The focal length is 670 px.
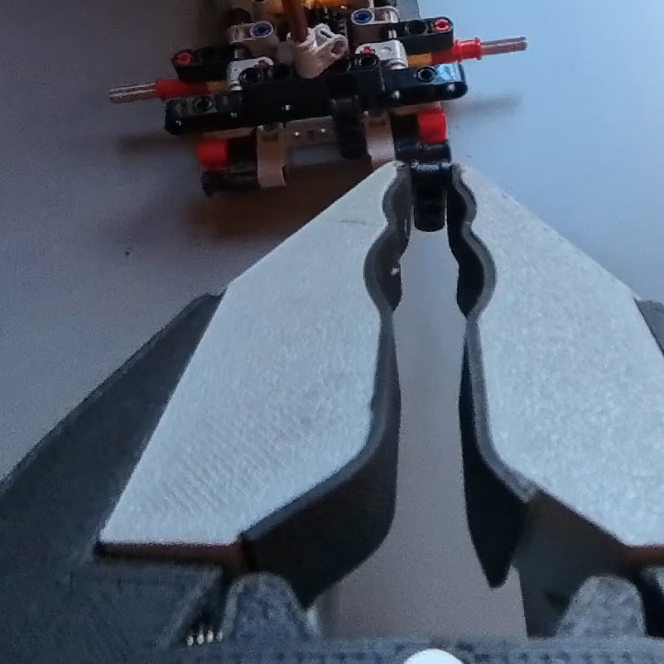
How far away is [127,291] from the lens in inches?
8.07

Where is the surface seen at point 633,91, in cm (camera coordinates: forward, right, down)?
(20.5, 10.3, -8.3)

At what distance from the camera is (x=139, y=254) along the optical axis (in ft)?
0.69

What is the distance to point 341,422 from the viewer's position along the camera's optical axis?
0.08m

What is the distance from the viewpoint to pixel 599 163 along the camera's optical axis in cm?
19.6

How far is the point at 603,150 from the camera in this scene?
0.648 feet

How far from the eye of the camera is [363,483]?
7.3 centimetres

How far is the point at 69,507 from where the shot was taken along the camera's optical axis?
75 millimetres

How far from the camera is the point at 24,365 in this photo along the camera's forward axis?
20.1 cm

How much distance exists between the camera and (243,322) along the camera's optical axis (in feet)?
0.31
